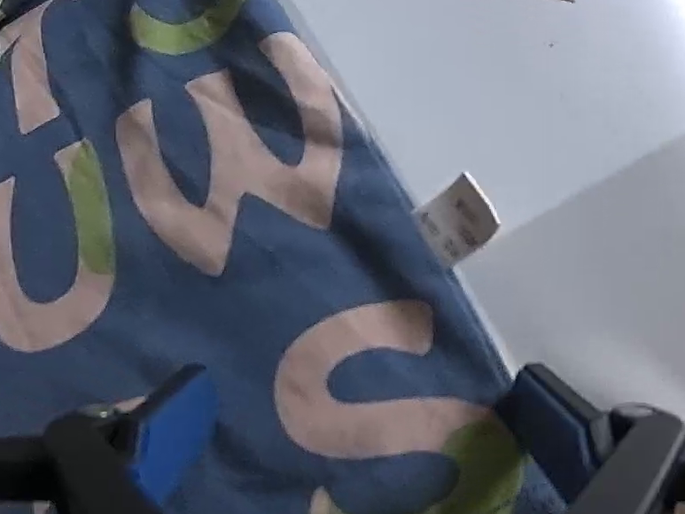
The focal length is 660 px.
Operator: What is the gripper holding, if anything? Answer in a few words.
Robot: Nothing, its jaws are open
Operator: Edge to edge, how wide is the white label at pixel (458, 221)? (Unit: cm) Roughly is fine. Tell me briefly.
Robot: Somewhere near 2 cm.
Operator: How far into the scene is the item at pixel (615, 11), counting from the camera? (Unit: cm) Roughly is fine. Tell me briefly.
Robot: Estimated at 22 cm.
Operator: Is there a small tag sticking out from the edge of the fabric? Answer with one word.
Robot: Yes
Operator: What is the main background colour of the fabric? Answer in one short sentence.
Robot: The fabric's background is blue.
